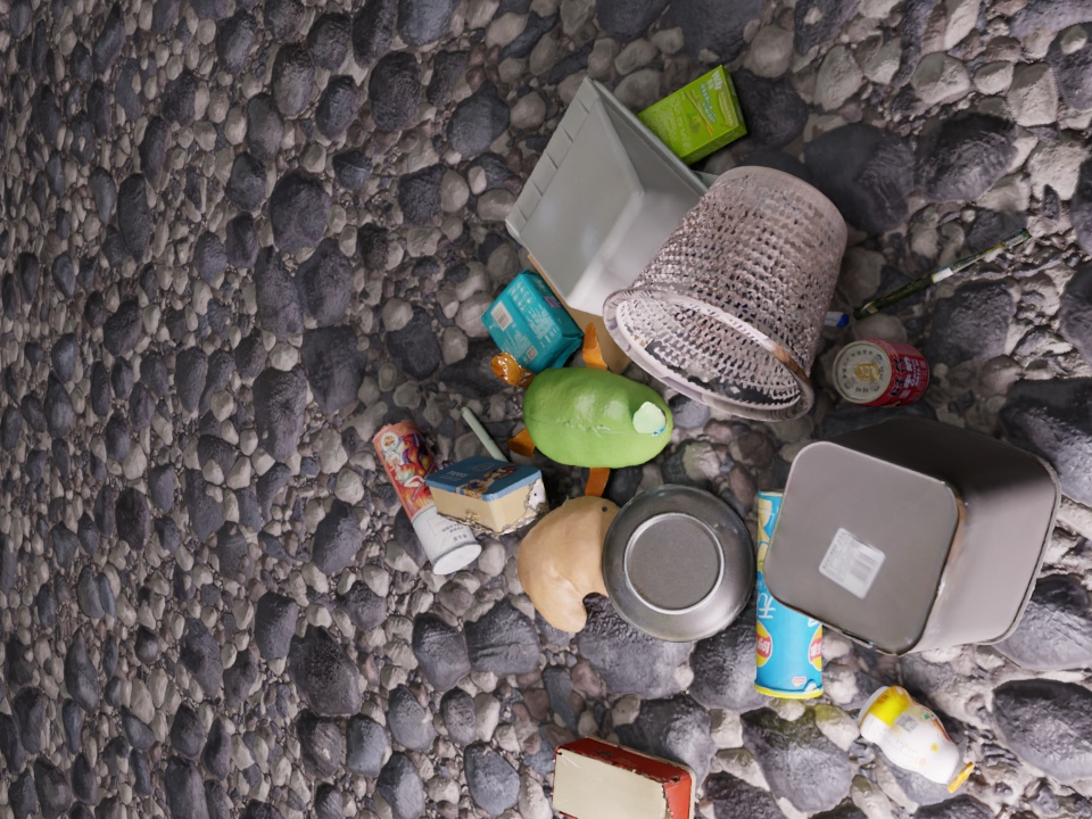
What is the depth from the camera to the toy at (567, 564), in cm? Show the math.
Edges: (571, 498), (571, 633)
True size across the view ≈ 16.2 cm
Size in pixels = 633 - 498 = 135 px
Focal length ≈ 1040 px
Distance from the camera = focal length * true size / size in pixels = 1040 * 16.2 / 135 = 124.8 cm
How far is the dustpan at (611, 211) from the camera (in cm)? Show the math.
Edges: (656, 134), (542, 276)
True size across the view ≈ 21.2 cm
Size in pixels = sqrt((656 - 542)^2 + (276 - 134)^2) = 182 px
Distance from the camera = focal length * true size / size in pixels = 1040 * 21.2 / 182 = 121.1 cm
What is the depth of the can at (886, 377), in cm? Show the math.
Edges: (831, 372), (929, 372)
True size across the view ≈ 9.6 cm
Size in pixels = 929 - 831 = 98 px
Distance from the camera = focal length * true size / size in pixels = 1040 * 9.6 / 98 = 101.9 cm
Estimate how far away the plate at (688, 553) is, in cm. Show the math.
Edges: (678, 485), (678, 642)
True size across the view ≈ 17.7 cm
Size in pixels = 642 - 485 = 157 px
Distance from the camera = focal length * true size / size in pixels = 1040 * 17.7 / 157 = 117.2 cm
